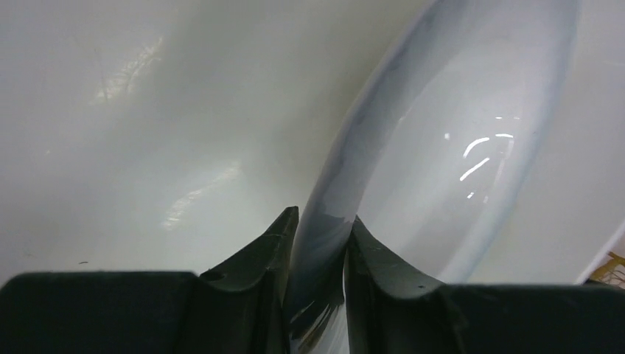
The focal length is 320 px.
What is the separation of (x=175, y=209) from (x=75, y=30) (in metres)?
0.090

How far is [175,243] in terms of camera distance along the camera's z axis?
180mm

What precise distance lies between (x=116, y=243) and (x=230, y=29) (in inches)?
4.93

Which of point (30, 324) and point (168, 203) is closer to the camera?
point (30, 324)

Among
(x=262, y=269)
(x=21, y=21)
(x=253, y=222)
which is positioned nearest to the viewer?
(x=262, y=269)

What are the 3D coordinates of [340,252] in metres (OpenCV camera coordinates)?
(0.008, 0.027, 0.114)

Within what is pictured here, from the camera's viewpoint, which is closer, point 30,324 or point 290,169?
point 30,324

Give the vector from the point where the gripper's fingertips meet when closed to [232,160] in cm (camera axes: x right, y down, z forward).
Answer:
(-4.4, -2.8, 1.7)

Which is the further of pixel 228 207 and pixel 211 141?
pixel 228 207

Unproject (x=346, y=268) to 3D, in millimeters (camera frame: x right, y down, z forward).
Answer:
(11, 35, 121)

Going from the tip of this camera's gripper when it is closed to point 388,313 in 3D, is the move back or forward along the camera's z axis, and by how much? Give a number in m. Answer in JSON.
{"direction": "back", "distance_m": 0.097}

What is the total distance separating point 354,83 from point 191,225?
118 millimetres

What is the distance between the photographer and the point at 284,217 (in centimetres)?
13.2

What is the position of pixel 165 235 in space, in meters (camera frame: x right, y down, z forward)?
(-0.084, 0.032, 0.176)

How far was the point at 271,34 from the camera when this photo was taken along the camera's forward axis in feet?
0.470

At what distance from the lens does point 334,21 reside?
0.148 metres

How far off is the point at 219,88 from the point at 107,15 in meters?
0.049

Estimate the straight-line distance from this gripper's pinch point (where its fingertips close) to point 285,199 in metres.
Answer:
0.043

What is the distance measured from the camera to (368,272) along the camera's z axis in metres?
0.078

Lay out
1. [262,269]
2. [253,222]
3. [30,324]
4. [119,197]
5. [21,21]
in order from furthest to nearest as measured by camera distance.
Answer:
1. [253,222]
2. [119,197]
3. [21,21]
4. [262,269]
5. [30,324]

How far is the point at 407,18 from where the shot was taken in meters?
0.159

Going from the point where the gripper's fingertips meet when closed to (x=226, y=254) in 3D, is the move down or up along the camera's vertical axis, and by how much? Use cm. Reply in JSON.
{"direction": "down", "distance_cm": 2.8}

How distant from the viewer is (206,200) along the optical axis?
17.3cm

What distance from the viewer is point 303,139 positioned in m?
0.173

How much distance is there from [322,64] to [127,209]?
123 mm

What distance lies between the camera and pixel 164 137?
0.494 ft

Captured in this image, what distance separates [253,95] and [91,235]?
11.0 centimetres
